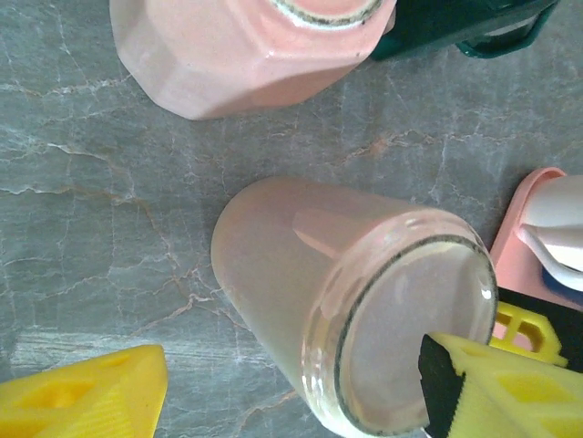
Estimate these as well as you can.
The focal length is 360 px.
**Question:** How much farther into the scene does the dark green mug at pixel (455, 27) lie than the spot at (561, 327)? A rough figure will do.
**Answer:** about 3 cm

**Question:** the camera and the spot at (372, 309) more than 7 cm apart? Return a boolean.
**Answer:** true

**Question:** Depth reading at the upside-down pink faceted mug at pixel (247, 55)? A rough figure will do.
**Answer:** about 9 cm

